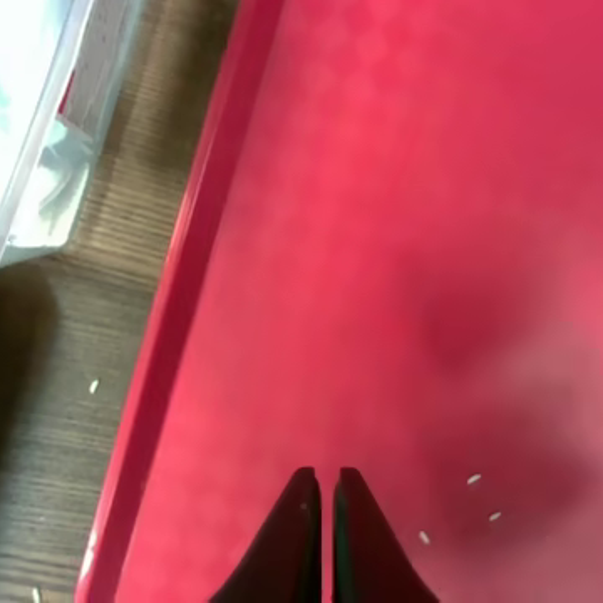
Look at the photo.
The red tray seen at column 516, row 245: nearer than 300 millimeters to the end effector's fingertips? yes
